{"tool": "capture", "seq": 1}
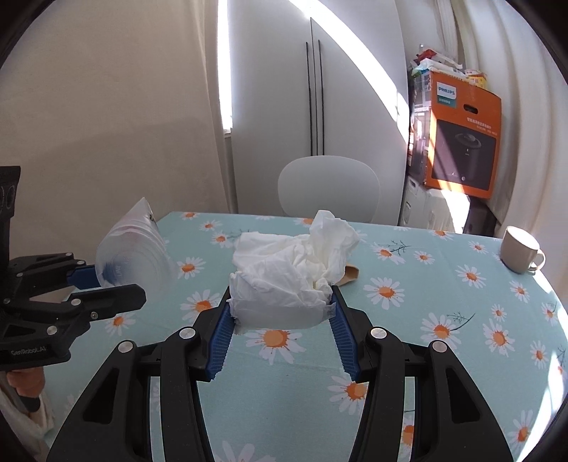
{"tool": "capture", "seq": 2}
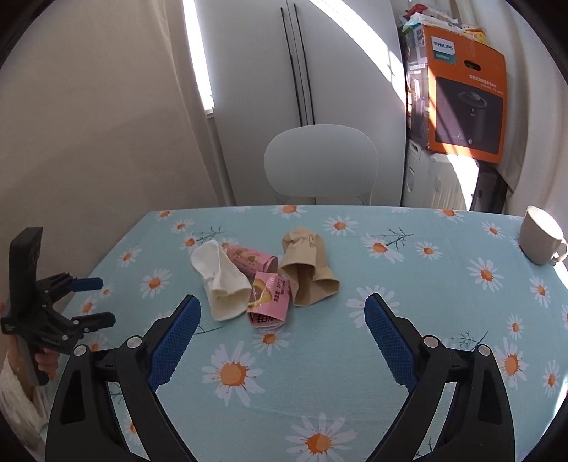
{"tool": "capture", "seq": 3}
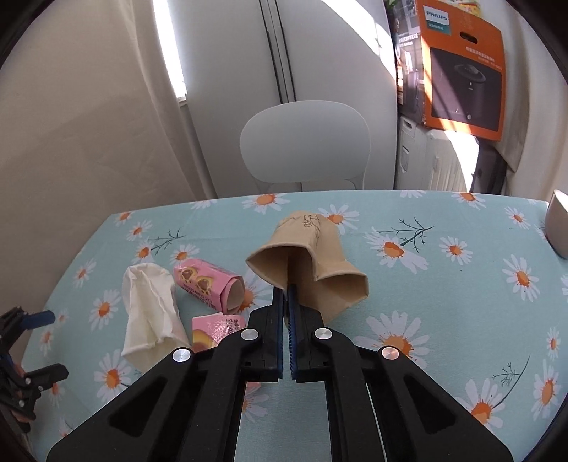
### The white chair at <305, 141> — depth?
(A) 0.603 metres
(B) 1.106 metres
A

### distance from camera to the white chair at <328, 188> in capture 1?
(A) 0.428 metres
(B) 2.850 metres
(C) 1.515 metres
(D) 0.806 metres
D

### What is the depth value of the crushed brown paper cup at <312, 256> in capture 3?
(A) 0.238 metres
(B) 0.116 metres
B

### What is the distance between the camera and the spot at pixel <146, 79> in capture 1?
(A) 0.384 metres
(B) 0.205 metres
A

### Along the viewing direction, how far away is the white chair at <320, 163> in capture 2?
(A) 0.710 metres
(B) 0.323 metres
A

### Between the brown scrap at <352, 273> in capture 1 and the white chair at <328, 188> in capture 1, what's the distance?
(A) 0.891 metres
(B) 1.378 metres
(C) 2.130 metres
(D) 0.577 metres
D

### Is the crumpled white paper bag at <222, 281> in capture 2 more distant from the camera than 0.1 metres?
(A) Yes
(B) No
A

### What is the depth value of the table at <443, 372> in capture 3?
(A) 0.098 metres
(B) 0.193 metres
A

